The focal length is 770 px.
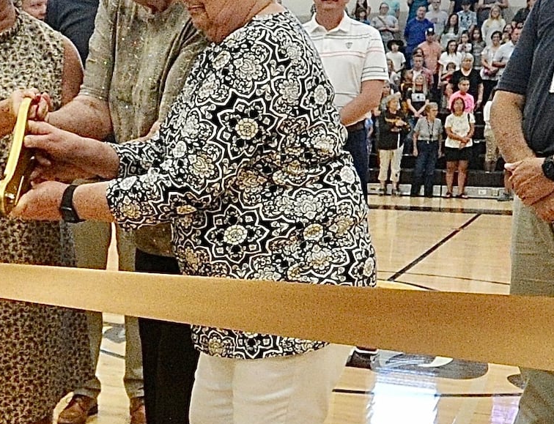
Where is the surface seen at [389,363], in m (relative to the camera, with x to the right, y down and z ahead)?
(0.47, 0.64, 3.30)

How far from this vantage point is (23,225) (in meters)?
1.52

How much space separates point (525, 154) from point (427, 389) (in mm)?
1374

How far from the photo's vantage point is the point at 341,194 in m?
1.19

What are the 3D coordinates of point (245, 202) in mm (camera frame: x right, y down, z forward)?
(-48, -14, 1168)

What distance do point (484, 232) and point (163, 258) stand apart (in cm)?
623

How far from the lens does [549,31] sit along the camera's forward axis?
1880 mm

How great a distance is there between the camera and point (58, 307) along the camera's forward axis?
5.14ft

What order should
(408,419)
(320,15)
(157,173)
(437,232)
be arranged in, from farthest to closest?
(437,232), (320,15), (408,419), (157,173)

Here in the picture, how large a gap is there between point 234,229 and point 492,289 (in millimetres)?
3713

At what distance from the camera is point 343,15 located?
3398 mm

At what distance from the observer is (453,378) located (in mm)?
3143

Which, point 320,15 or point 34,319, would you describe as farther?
point 320,15

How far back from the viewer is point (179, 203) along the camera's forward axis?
112 centimetres

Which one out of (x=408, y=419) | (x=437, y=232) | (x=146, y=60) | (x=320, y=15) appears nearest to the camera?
(x=146, y=60)

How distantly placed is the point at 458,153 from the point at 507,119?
412 centimetres

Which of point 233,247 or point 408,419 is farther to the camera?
point 408,419

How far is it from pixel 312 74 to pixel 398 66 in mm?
4551

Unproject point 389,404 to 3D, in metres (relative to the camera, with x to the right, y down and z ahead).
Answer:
(0.40, 0.69, 2.81)

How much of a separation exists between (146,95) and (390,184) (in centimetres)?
693

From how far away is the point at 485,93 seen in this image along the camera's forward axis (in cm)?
416

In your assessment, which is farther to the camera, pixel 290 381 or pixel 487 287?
pixel 487 287

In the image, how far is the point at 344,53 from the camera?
3307 millimetres
